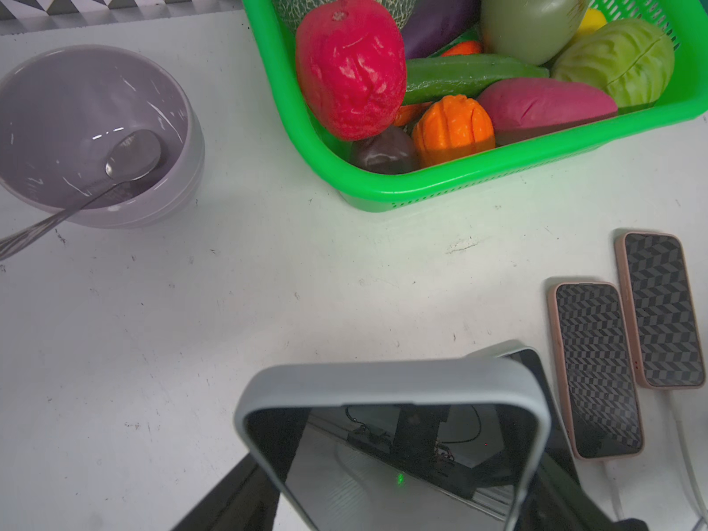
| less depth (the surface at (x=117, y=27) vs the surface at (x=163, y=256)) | the surface at (x=163, y=256) |
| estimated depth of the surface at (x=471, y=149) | 22.6 cm |
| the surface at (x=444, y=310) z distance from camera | 26.6 cm |
